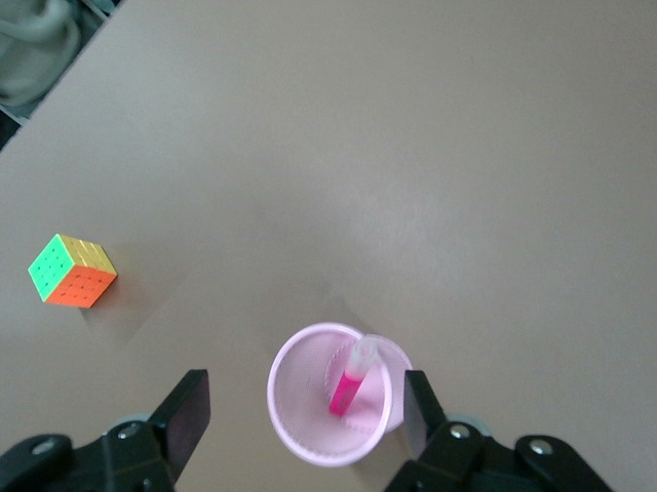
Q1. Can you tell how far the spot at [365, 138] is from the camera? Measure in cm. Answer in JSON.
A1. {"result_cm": 41.0}

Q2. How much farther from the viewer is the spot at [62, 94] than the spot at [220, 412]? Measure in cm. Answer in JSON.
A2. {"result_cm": 24.9}

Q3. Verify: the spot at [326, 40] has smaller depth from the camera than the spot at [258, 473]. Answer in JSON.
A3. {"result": false}

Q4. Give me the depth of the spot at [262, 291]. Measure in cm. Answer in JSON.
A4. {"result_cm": 41.5}

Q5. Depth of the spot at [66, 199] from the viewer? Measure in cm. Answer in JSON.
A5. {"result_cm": 57.9}

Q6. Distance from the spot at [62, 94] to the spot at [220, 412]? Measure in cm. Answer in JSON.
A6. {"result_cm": 59.0}

